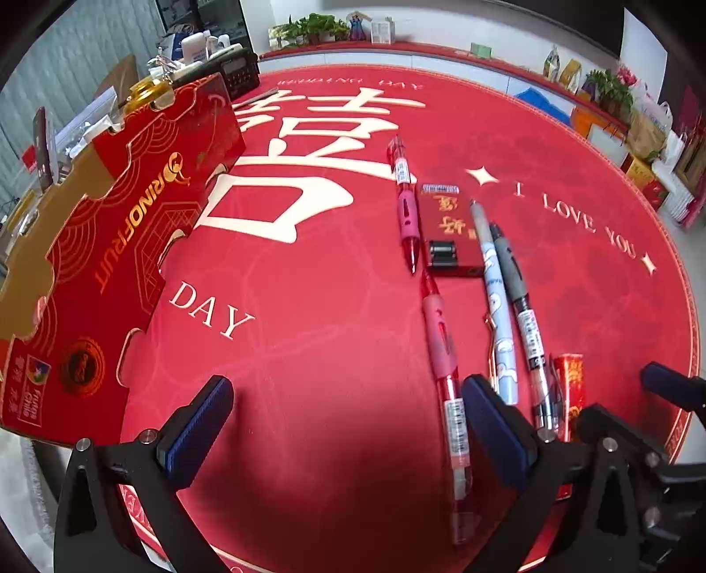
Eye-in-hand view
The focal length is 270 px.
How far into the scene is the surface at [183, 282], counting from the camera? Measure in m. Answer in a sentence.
The surface at [183, 282] is at a depth of 0.157 metres.
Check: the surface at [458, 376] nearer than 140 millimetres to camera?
yes
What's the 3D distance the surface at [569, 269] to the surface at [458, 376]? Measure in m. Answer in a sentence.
The straight-line distance between the surface at [569, 269] and the surface at [458, 376] is 0.114 metres.
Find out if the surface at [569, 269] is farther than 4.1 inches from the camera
yes
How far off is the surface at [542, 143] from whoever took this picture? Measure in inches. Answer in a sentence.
The surface at [542, 143] lies at roughly 8.2 inches from the camera.
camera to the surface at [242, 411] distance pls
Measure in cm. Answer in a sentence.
From the viewpoint of this photo, the surface at [242, 411] is 11.6 centimetres away.
